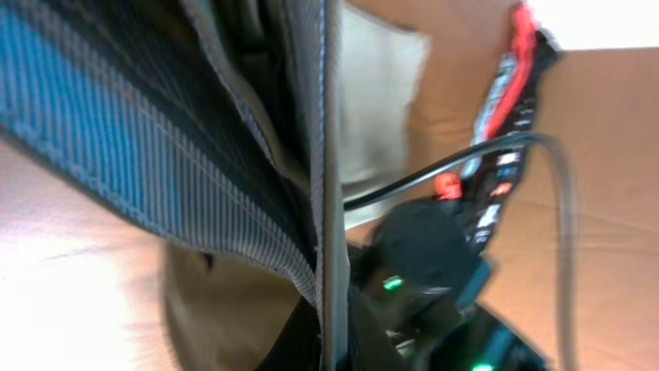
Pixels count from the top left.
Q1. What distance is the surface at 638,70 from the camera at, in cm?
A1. It's about 75.8 centimetres away.

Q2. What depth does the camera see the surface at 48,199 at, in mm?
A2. I'd say 225 millimetres.

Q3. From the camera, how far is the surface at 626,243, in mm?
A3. That's 754 millimetres.

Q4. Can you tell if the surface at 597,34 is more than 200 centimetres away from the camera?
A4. No.

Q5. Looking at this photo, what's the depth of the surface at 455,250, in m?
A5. 0.191 metres.

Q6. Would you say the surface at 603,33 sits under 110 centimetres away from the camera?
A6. Yes.

